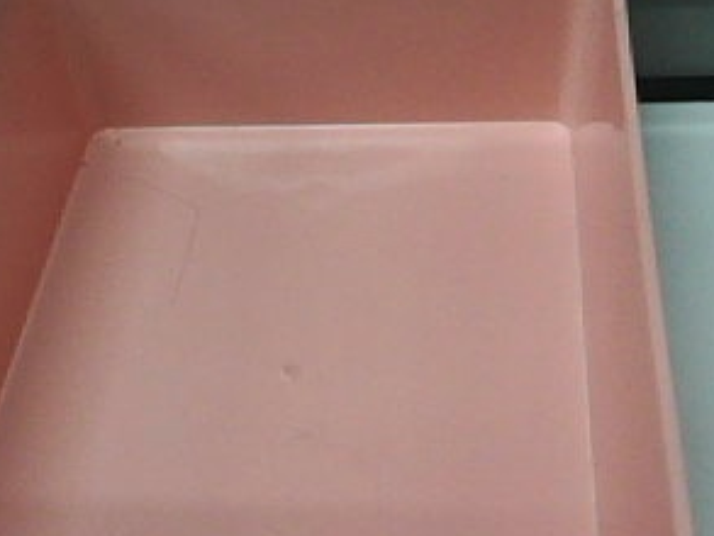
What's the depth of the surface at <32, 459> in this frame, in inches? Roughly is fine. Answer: About 17 inches
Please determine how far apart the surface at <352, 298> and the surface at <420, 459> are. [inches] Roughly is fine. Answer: About 3 inches
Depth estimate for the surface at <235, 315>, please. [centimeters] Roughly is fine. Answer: About 47 centimeters
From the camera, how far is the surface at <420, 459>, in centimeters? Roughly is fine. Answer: About 41 centimeters
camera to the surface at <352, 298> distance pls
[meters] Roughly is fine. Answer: About 0.47 meters
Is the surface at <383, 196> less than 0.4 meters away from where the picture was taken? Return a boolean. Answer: False
